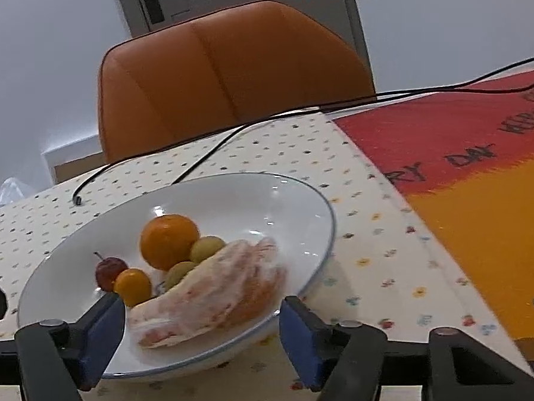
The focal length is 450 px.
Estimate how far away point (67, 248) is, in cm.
33.0
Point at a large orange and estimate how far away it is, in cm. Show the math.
Location: (168, 237)
Endpoints: (141, 254), (197, 226)
Size in pixels = √((197 − 141)² + (254 − 226)²) = 63 px
True size ≈ 4.3 cm
Depth = focal length × true size ÷ size in pixels = 450 × 4.3 ÷ 63 = 30.7 cm
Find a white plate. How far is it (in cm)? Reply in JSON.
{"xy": [251, 208], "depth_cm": 32.5}
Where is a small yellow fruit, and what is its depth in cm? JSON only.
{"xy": [135, 288], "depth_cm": 28.0}
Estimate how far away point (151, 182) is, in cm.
50.7
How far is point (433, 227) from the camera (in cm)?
27.1
